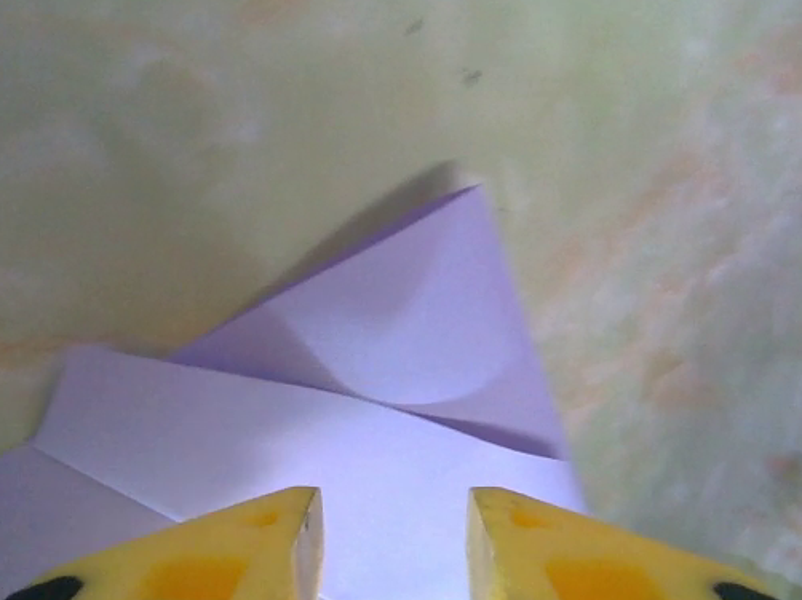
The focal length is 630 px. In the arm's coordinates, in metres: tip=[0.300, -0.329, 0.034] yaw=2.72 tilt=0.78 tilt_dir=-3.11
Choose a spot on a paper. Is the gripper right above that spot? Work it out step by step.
Paper: at (412, 323)
Going straight down, the gripper lands at: (314, 432)
Error right in the image ≈ 0.022 m
Error up in the image ≈ 0.017 m
Image right, in the arm's axes = (cos(yaw), sin(yaw)) = (cos(2.72), sin(2.72)) = (-0.912, 0.409)
Image up, in the arm's axes = (-sin(yaw), cos(yaw)) = (-0.409, -0.912)
Move = error right * image right + error up * image up = 0.022 * (-0.912, 0.409) + 0.017 * (-0.409, -0.912) = (-0.027, -0.007) m
Target = tip + move = (0.300, -0.329) + (-0.027, -0.007) = (0.273, -0.336) m
Distance to move = sqrt((-0.027)^2 + (-0.007)^2) = 0.028 m
Lined up (within 0.02 m)? 0.028 >= 0.02, so no
